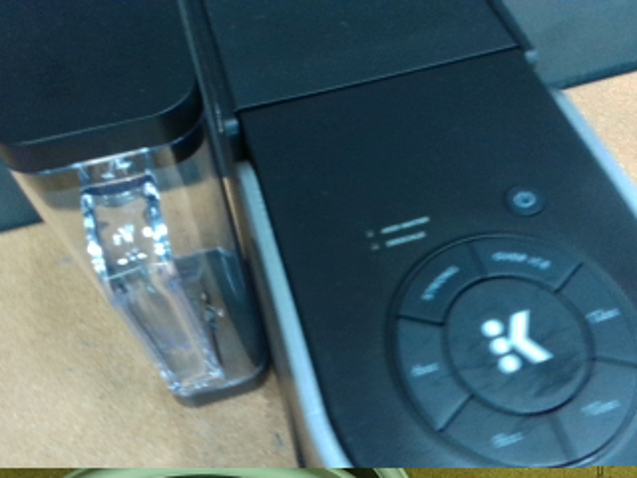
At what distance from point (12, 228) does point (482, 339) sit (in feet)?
1.667

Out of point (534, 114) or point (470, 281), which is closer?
point (470, 281)

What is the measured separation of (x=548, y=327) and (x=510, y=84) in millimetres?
95

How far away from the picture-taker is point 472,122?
0.210 metres

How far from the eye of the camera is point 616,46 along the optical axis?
0.657m

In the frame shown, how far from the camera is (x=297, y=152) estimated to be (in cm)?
20.4

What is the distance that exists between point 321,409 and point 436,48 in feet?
0.468

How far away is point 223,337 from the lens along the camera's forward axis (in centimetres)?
38.5

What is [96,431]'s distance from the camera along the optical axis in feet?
1.496

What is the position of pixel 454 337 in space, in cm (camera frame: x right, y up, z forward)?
(3.5, -2.7, 16.7)

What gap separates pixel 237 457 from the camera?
17.56 inches

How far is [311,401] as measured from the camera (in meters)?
0.159

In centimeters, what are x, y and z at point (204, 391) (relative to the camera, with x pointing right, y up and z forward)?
(-9.0, -11.1, 44.4)

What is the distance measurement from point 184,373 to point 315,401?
0.524ft

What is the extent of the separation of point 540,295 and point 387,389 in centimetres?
5.2

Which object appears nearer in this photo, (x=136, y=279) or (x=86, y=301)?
(x=136, y=279)

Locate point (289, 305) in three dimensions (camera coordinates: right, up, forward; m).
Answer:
(-0.011, -0.019, 0.174)

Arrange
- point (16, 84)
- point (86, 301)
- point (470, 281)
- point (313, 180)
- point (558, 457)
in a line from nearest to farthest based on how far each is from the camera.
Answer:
point (558, 457)
point (470, 281)
point (313, 180)
point (16, 84)
point (86, 301)

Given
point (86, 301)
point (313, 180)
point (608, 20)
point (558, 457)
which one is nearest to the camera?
point (558, 457)

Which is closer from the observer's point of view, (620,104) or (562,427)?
(562,427)

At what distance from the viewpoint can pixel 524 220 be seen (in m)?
0.188

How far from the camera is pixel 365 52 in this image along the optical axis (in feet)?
0.753

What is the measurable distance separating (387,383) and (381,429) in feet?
0.039
